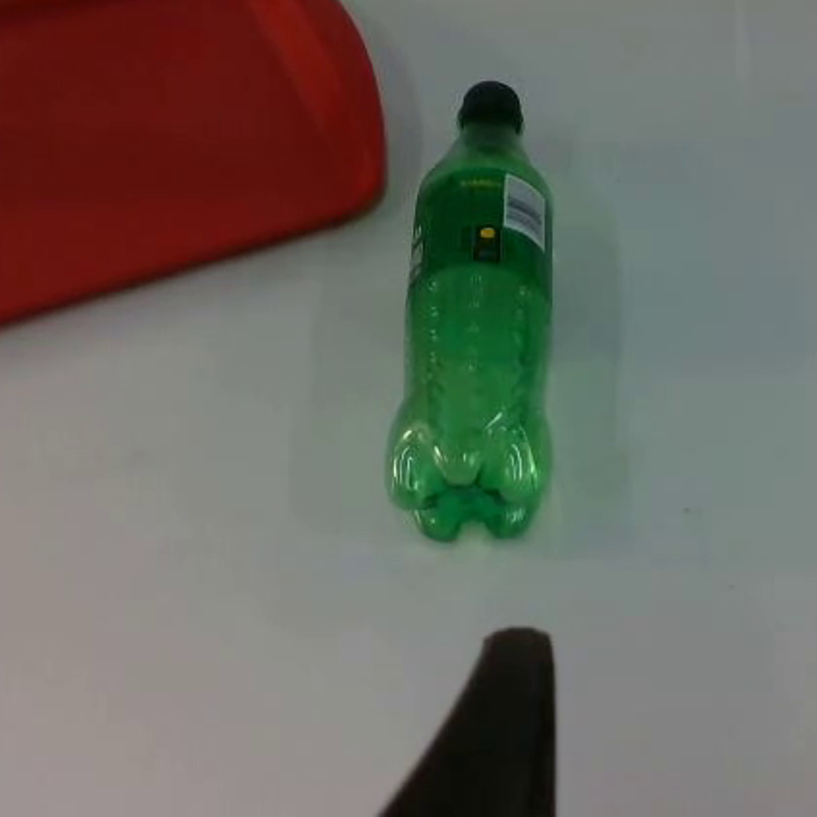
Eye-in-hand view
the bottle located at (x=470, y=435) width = 5.7 centimeters
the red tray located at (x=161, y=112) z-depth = 62.2 centimeters
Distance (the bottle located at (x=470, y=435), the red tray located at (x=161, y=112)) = 30.9 centimeters
